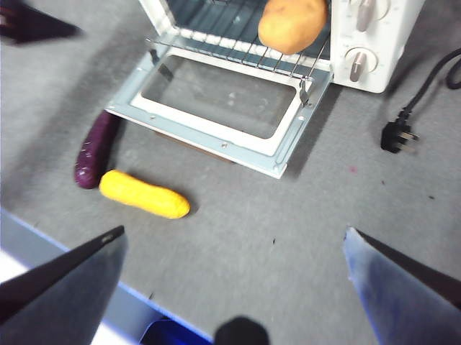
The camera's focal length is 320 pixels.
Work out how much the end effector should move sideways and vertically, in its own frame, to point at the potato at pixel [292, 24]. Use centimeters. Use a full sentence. The alignment correction needed for the potato at pixel [292, 24] in the end effector's frame is 6.0 centimeters right and 9.3 centimeters up.
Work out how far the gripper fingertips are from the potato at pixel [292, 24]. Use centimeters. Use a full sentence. The distance separating the potato at pixel [292, 24] from the fingertips is 29.0 centimeters.
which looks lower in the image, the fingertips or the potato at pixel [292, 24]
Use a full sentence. The fingertips are lower in the image.
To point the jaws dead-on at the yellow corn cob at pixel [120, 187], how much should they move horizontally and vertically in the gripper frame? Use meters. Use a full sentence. In gripper coordinates, pointing the fingers straight at the yellow corn cob at pixel [120, 187] calls for a shift of 0.153 meters left and 0.104 meters down.
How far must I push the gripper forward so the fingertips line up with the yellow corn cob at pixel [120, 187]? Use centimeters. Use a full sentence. Depth-wise, along the approach, the yellow corn cob at pixel [120, 187] lies in front of the fingers by 28.1 centimeters.
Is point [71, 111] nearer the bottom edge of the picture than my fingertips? No.
